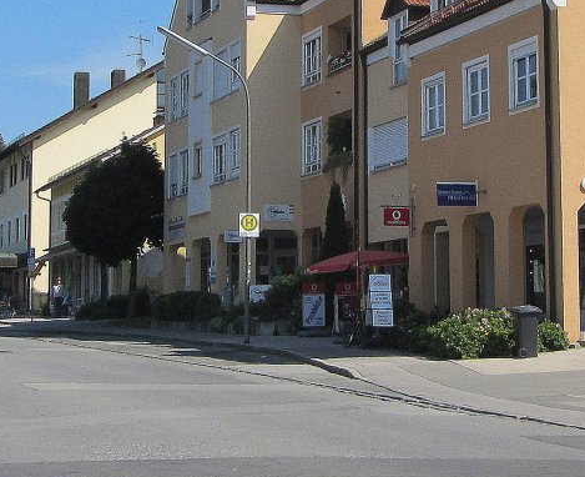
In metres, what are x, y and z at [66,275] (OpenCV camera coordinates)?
(-12.16, 1.97, 74.50)

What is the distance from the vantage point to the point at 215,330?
41.0 m

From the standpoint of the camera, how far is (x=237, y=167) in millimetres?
44495

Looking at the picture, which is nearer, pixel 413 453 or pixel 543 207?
pixel 413 453

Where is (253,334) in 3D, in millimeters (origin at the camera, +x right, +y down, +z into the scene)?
(-1038, 2571, 37169)

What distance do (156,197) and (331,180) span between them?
13.4 m

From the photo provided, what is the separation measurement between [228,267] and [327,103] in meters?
7.18

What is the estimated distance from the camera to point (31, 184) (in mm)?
75238

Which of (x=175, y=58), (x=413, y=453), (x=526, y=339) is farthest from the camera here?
(x=175, y=58)

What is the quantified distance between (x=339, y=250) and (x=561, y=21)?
12.7 m

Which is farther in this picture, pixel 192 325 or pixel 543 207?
pixel 192 325

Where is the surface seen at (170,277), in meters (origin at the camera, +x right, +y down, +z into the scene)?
(-4.65, 1.49, 52.46)

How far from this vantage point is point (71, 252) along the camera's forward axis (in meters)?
70.3

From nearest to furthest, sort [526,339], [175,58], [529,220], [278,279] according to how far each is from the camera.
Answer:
[526,339] → [529,220] → [278,279] → [175,58]

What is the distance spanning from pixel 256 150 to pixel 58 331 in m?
10.7

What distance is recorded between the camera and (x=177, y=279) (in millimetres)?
52008

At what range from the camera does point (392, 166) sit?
35.6m

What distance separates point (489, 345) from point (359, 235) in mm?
11957

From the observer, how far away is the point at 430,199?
107 ft

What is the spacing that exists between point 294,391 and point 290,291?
57.0 feet

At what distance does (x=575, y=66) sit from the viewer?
27341 mm

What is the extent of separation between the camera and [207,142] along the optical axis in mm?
47660

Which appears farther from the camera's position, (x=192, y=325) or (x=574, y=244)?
(x=192, y=325)
